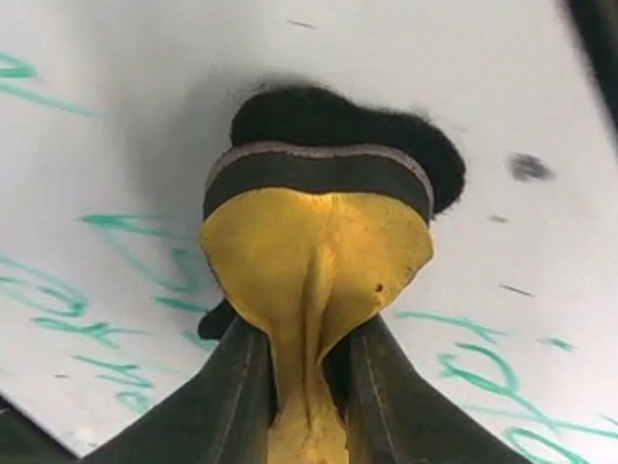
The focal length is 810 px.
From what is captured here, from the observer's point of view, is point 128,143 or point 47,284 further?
point 47,284

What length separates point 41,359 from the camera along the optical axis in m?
0.220

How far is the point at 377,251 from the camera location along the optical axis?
0.396ft

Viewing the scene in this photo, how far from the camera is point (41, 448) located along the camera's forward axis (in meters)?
0.298

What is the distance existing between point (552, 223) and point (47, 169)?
9.9 cm

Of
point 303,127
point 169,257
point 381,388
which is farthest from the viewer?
point 169,257

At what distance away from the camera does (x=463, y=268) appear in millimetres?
153

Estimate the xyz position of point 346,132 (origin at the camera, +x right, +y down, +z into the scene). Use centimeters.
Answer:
(0.6, -1.7, 13.4)

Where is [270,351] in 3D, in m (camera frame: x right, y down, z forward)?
(-0.006, 0.018, 0.124)

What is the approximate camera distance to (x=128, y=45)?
0.447ft

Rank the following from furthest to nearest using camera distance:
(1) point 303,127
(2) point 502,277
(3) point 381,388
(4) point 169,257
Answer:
(4) point 169,257
(2) point 502,277
(1) point 303,127
(3) point 381,388

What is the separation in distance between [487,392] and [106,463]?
120 mm

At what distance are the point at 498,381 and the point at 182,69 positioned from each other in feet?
0.315

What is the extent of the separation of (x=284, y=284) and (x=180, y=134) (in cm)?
4.2

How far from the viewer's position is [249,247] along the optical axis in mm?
119

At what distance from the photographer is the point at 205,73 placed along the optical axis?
136 mm

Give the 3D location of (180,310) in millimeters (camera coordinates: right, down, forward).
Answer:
(-30, 18, 189)

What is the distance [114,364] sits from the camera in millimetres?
213

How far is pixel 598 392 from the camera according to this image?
0.171 meters

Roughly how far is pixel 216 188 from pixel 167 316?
0.078 metres

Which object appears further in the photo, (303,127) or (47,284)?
(47,284)

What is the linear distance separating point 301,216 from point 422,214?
0.060 feet

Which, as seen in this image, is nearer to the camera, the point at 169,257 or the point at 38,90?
the point at 38,90
